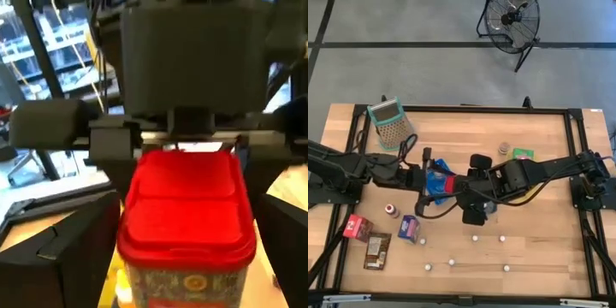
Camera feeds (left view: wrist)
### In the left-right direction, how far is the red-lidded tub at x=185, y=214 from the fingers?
Left: 0.2 cm

